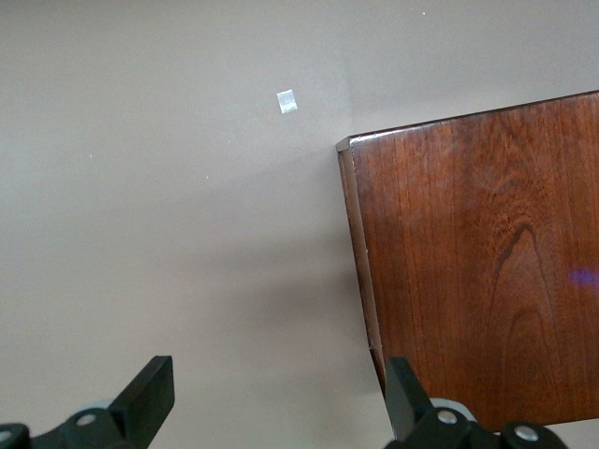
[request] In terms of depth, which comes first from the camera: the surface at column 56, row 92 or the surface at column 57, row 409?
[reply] the surface at column 56, row 92
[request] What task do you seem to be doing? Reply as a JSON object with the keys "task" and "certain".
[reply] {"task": "unclear; the gripper is open near a wooden object and a small pale square, with nothing visibly held", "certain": false}
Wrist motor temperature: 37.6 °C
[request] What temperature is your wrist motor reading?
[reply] My wrist motor is reading 37.6 °C.
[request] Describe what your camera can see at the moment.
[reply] A reddish-brown wooden object with a visible grain and a straight-edged corner fills much of the right side, against a plain greyish surface. A small pale, shiny square lies on that surface near the top. Two black gripper fingers reach in from the bottom edge.
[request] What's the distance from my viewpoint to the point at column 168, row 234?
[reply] roughly 572 millimeters
